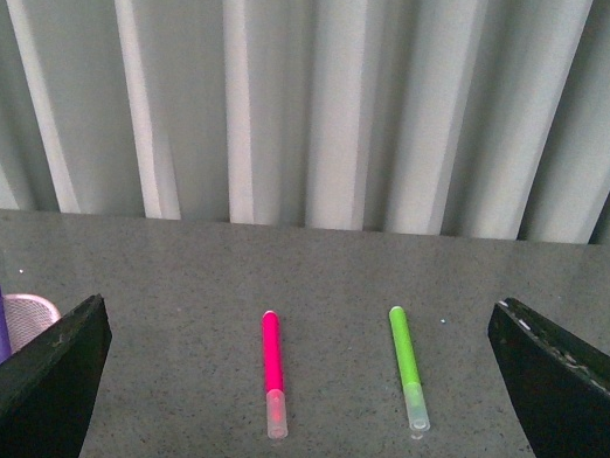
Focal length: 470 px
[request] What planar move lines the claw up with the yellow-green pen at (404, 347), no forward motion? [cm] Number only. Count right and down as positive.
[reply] 13.1, 25.6
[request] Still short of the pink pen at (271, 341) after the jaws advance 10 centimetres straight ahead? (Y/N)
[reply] Y
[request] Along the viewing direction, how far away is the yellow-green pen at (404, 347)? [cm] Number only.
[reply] 42.6
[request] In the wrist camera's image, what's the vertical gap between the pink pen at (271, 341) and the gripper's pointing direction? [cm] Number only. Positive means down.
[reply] 26.0
